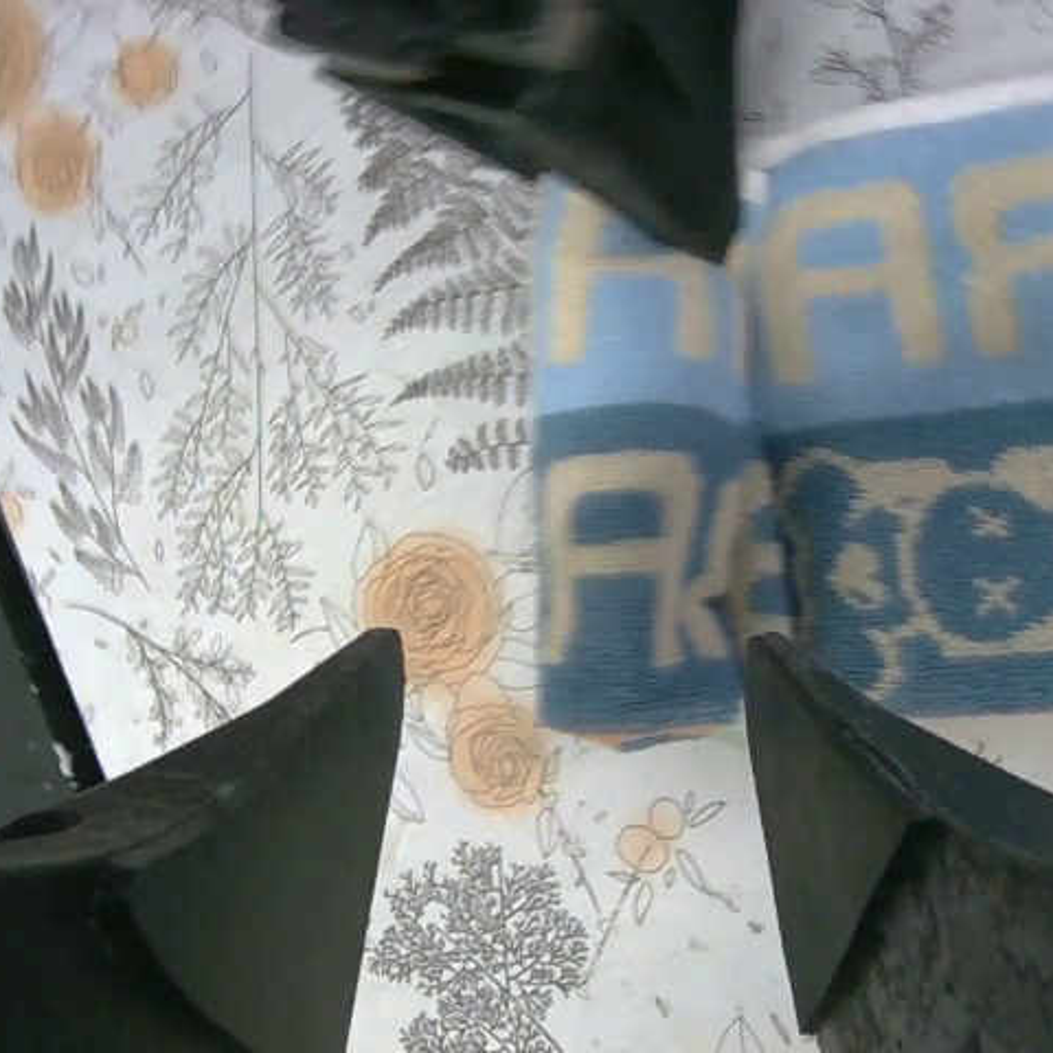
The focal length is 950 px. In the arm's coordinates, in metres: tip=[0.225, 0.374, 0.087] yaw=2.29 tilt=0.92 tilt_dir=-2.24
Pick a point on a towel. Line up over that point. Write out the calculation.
Towel: at (933, 439)
Going straight down, the gripper lands at: (619, 629)
Error right in the image ~ 0.062 m
Error up in the image ~ 0.039 m
Image right, in the arm's axes = (cos(yaw), sin(yaw)) = (cos(2.29), sin(2.29)) = (-0.659, 0.752)
Image up, in the arm's axes = (-sin(yaw), cos(yaw)) = (-0.752, -0.659)
Move = error right * image right + error up * image up = 0.062 * (-0.659, 0.752) + 0.039 * (-0.752, -0.659) = (-0.070, 0.021) m
Target = tip + move = (0.225, 0.374) + (-0.070, 0.021) = (0.155, 0.395) m
Distance to move = sqrt((-0.070)**2 + 0.021**2) = 0.073 m
Lined up before the move (within 0.02 m)? 0.073 >= 0.02, so no
